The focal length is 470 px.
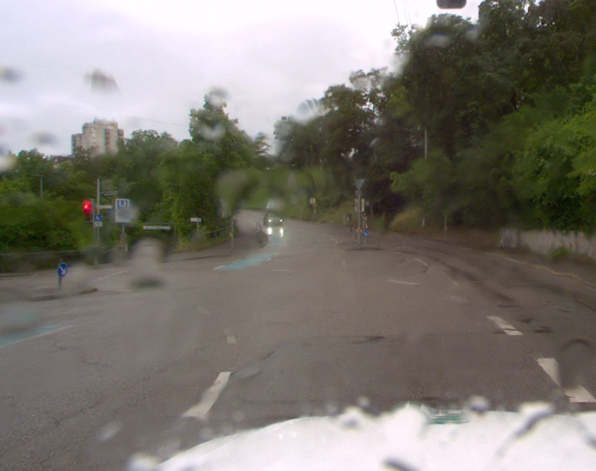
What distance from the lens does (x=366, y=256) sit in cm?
2263

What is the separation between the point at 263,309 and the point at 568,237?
1479 cm

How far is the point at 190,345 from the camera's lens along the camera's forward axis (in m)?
7.24

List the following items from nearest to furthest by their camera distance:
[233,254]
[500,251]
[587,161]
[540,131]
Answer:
[587,161] < [540,131] < [500,251] < [233,254]

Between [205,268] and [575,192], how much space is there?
1559 cm

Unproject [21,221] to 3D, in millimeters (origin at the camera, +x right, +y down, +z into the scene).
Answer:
(-13082, -709, 27984)

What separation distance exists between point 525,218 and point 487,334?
62.6 ft

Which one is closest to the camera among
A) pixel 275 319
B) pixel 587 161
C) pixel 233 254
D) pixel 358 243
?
pixel 275 319

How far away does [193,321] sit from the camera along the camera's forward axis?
30.2ft

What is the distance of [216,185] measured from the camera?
37.2 meters

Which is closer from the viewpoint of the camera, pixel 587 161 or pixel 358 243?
pixel 587 161

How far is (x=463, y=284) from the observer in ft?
39.7

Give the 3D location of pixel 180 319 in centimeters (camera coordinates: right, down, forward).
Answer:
(-200, 153, 952)

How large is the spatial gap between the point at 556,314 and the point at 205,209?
104ft

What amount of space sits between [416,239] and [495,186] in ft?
41.5

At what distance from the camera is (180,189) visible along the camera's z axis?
39.8m

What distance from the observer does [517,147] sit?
71.8 feet

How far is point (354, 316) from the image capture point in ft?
28.1

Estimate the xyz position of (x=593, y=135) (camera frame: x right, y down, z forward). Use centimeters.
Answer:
(1065, -361, 1491)

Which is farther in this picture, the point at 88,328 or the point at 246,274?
the point at 246,274

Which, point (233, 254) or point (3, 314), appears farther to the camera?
point (233, 254)

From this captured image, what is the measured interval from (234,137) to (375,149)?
18.4m

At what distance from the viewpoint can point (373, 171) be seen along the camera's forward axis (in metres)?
51.1
